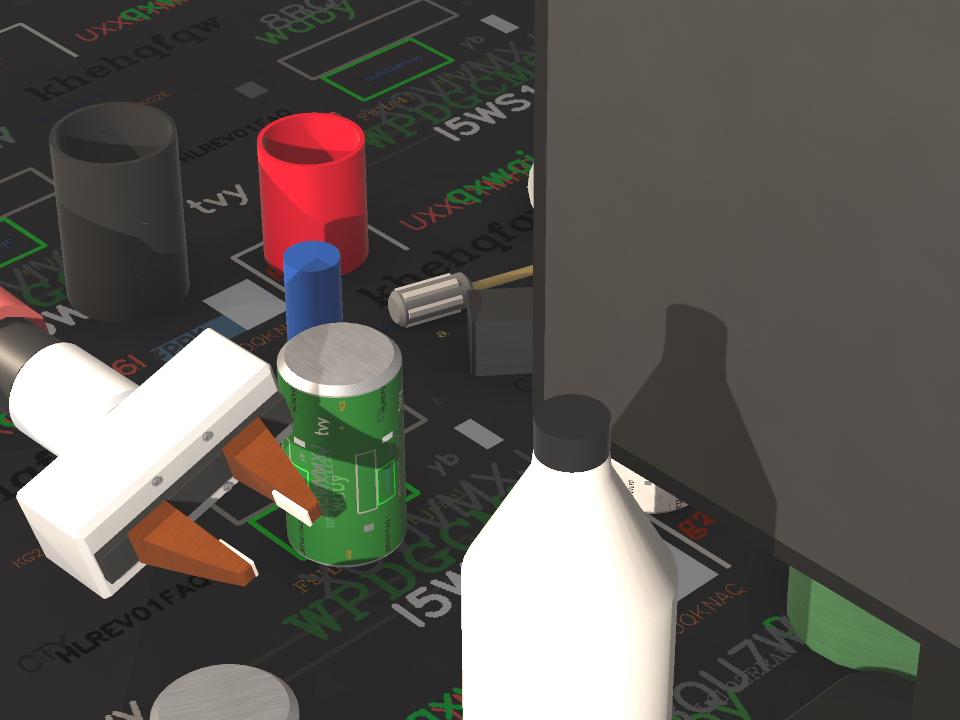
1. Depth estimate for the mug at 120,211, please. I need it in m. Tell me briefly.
1.58 m.
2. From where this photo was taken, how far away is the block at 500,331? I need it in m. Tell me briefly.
About 1.56 m from the camera.
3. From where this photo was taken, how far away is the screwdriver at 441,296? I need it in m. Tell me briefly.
Maybe 1.61 m.
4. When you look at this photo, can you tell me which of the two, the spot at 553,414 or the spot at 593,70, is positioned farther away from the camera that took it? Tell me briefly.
The spot at 593,70 is the farther one.
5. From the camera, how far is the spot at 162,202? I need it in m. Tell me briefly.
I'd estimate 1.59 m.
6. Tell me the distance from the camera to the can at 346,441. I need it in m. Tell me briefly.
That's 1.38 m.
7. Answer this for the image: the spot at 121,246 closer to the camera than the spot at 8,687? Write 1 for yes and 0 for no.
0
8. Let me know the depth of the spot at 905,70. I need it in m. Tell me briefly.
The depth is 1.05 m.
